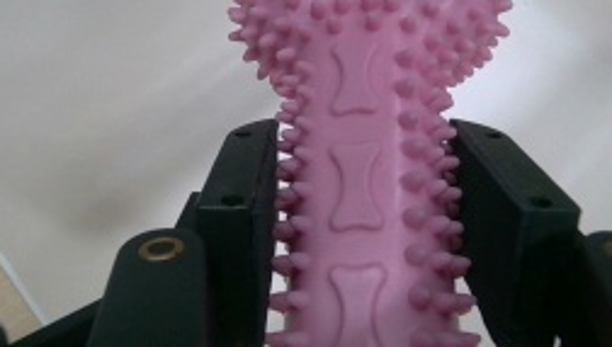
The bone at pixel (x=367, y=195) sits nine centimetres from the camera.
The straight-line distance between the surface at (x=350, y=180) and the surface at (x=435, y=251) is two centimetres.
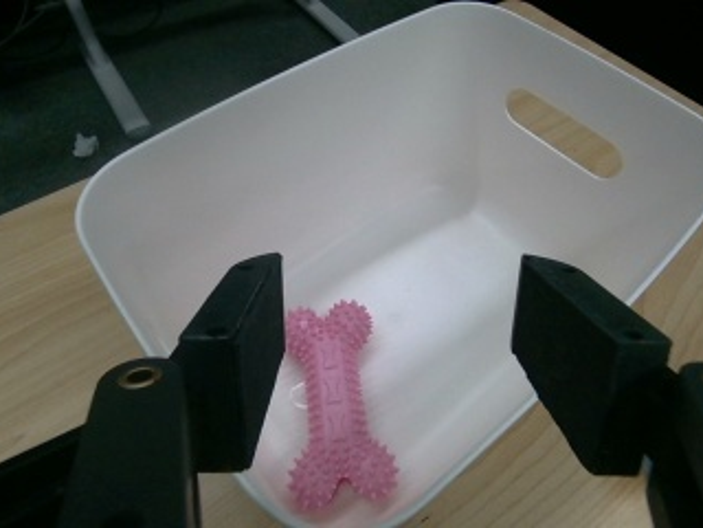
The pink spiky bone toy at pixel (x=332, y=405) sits twenty-six centimetres from the camera.
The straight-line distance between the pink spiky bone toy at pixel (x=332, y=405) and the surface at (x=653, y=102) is twenty-three centimetres.
